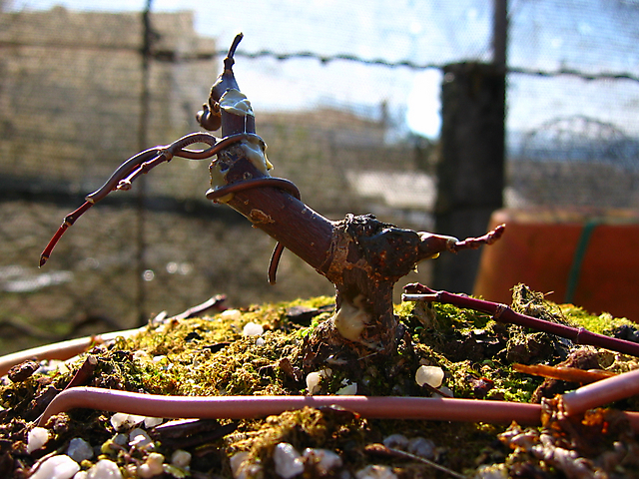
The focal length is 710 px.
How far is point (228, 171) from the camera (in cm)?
14.8
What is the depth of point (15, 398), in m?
0.163
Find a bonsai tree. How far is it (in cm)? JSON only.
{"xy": [296, 222], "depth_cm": 14.8}
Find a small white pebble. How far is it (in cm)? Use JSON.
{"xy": [322, 460], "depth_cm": 12.9}
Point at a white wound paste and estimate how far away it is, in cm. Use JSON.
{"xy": [350, 319], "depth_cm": 15.1}
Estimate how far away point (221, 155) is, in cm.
15.0
